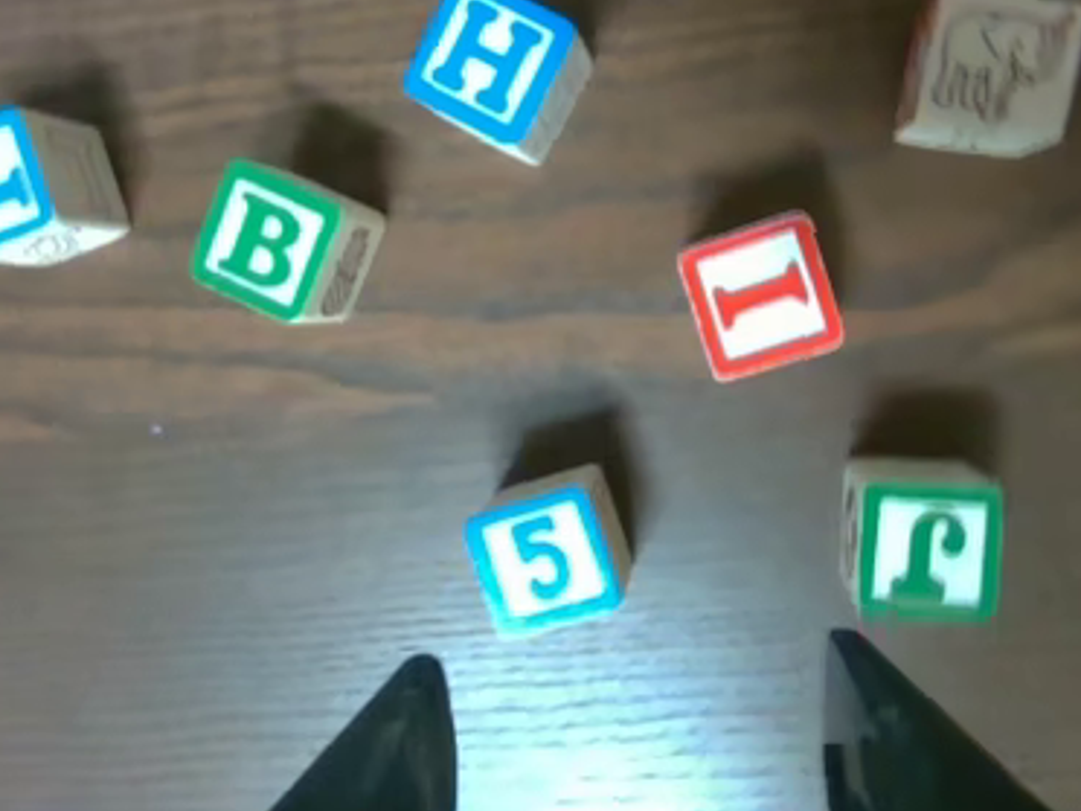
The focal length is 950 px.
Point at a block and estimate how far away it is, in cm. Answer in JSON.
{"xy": [498, 74], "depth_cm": 20.7}
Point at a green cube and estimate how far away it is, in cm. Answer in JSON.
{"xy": [292, 236], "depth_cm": 21.4}
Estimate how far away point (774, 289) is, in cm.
20.3
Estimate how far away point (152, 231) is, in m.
0.250
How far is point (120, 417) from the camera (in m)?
0.255
